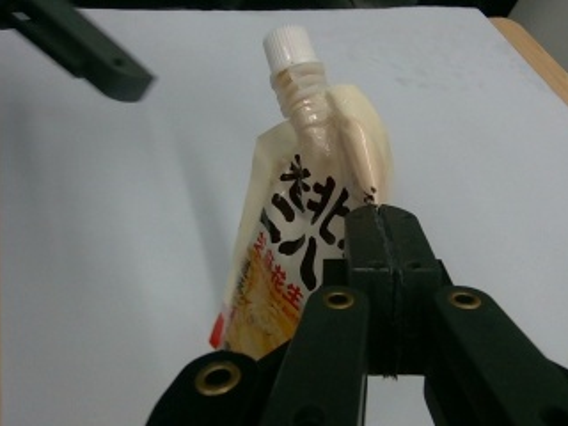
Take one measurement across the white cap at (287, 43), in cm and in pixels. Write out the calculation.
Real size ≈ 1.1 cm
Opposite edges: (283, 26), (294, 64)
Size in pixels = √((294 − 283)² + (64 − 26)²) = 40 px
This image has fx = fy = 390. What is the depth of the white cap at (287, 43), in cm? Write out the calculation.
Distance = focal length × real size / size in pixels = 390 × 1.1 / 40 = 10.7 cm
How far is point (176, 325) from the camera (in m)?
0.209
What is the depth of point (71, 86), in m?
0.285
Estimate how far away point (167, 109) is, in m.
0.292
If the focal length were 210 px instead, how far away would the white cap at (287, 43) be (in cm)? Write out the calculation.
Distance = focal length × real size / size in pixels = 210 × 1.1 / 40 = 5.8 cm
